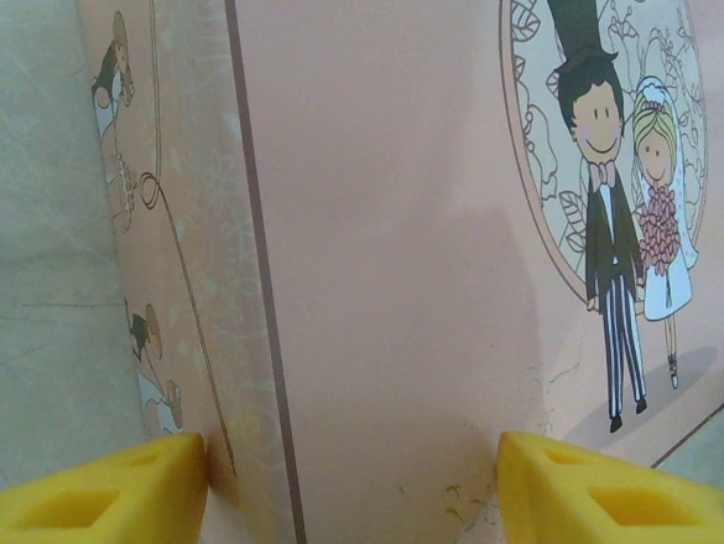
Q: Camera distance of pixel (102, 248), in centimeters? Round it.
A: 13 cm
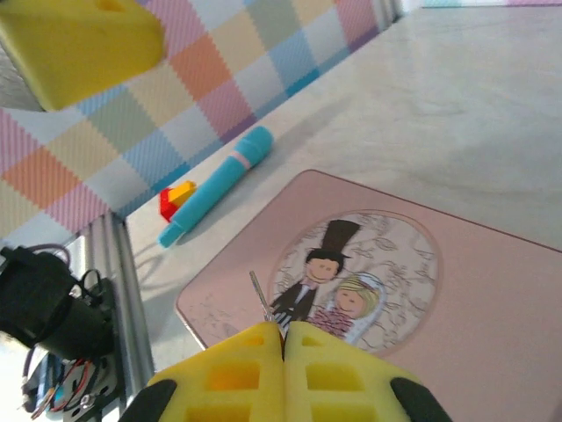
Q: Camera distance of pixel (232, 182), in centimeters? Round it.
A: 52 cm
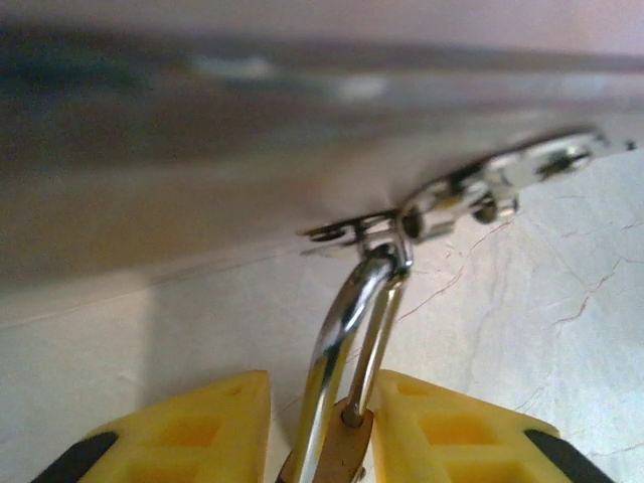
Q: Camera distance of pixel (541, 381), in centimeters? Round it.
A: 14 cm
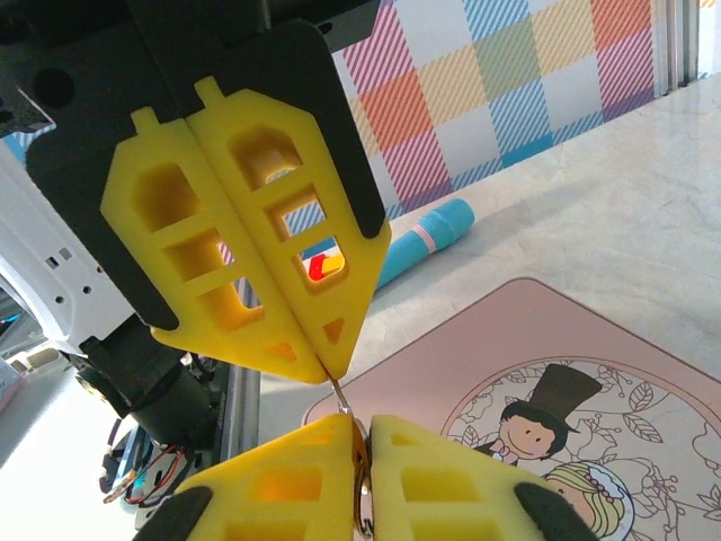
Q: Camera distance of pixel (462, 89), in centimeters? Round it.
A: 64 cm
